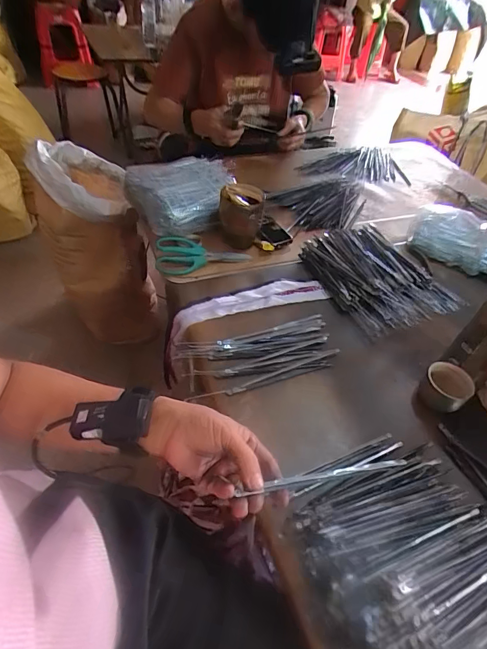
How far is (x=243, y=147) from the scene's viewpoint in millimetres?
1092

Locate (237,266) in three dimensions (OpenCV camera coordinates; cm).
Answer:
(-1.2, -11.2, 72.7)

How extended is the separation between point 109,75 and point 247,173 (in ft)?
5.057

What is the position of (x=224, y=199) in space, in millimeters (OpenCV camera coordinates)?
(-36, -232, 698)

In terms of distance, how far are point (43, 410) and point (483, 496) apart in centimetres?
50.7

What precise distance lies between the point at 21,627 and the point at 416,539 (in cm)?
36.5

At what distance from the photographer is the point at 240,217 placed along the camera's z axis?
71.3cm

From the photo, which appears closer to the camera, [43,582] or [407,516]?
[43,582]

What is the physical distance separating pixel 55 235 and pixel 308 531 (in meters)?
0.986

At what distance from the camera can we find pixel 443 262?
0.780 metres

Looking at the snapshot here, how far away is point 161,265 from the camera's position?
0.704 m

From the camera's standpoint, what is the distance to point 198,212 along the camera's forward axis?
0.731 meters

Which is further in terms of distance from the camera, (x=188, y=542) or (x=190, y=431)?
(x=188, y=542)

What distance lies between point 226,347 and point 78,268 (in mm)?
711

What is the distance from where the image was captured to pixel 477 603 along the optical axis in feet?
1.163

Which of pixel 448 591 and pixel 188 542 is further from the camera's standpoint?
pixel 188 542

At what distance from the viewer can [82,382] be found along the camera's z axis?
15.63 inches

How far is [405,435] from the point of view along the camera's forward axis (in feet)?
1.682

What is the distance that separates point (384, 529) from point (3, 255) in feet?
5.920

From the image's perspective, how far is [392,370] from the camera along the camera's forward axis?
0.589 metres

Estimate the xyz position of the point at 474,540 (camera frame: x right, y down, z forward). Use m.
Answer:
(0.246, 0.229, 0.400)

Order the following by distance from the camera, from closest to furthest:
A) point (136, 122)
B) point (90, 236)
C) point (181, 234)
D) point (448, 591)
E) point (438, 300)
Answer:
point (448, 591)
point (438, 300)
point (181, 234)
point (90, 236)
point (136, 122)

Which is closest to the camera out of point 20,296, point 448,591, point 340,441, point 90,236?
point 448,591
